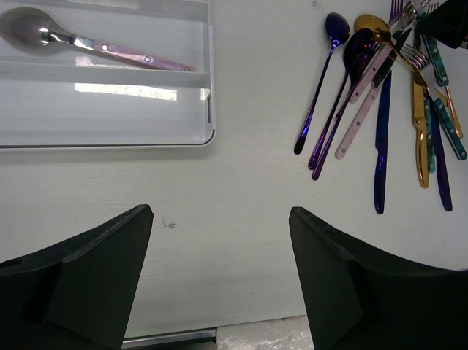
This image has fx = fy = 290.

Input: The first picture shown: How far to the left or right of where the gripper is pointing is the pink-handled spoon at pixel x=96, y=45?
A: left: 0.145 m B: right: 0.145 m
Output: A
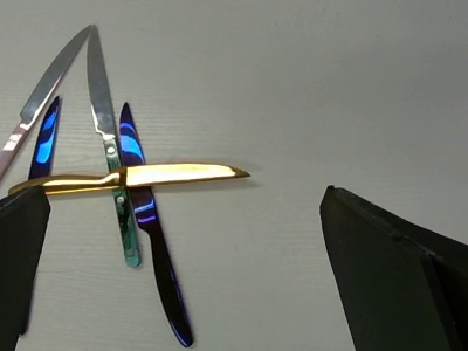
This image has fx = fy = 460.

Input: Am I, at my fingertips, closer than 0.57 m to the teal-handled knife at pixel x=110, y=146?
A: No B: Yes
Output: B
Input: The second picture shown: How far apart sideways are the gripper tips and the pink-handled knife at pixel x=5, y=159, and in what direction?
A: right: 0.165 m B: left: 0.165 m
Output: B
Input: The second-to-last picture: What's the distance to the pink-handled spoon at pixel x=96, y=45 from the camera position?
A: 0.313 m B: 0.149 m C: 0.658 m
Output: A
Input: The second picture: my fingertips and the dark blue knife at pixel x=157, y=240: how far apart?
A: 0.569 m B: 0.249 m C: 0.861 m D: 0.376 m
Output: B
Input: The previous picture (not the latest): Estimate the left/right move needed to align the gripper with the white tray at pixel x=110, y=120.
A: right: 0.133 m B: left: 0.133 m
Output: B
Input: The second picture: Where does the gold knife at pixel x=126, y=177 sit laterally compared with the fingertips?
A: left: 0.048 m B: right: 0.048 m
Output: A
